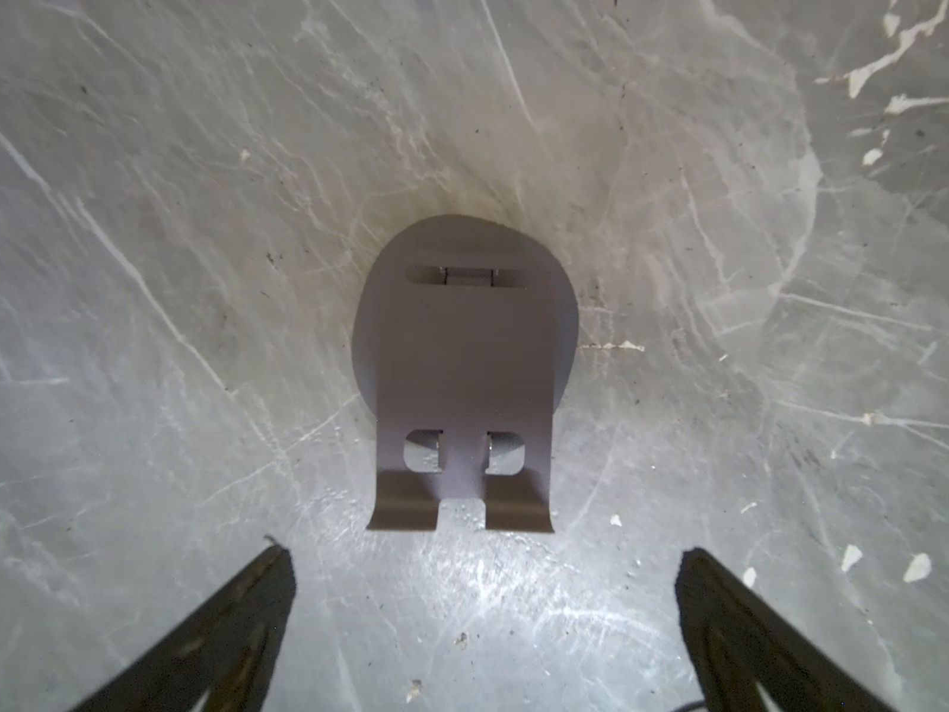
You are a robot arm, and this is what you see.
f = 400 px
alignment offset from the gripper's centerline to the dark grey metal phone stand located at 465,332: 0.4 centimetres to the left; 3.4 centimetres up.
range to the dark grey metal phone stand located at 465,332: 12.7 centimetres.
